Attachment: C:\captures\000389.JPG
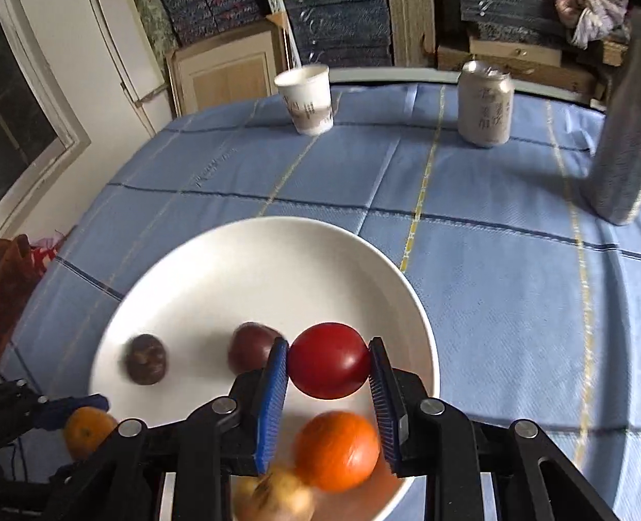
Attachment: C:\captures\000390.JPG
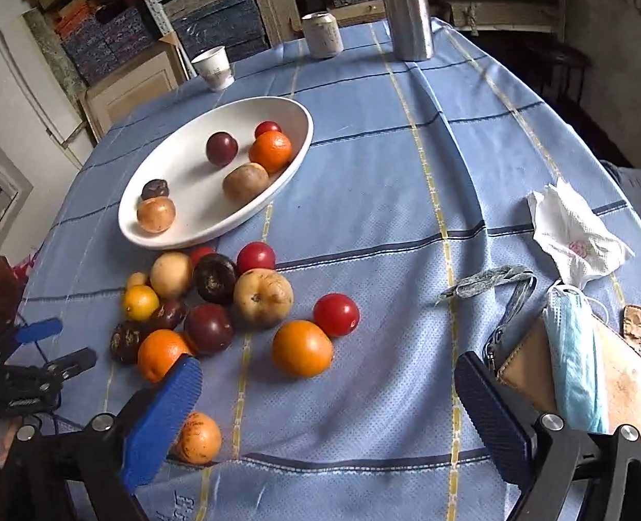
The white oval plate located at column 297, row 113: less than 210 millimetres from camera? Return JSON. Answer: {"value": false}
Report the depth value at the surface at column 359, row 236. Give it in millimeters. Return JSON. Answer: {"value_mm": 262}
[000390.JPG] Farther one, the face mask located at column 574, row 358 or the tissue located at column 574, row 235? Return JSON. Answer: {"value": "tissue"}
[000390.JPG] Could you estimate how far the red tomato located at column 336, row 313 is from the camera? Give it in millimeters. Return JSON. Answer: {"value_mm": 203}
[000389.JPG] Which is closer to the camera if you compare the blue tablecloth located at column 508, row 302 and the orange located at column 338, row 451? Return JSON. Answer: {"value": "orange"}
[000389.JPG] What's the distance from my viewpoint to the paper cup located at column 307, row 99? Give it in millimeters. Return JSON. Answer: {"value_mm": 363}
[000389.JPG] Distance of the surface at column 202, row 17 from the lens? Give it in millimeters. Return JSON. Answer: {"value_mm": 1085}
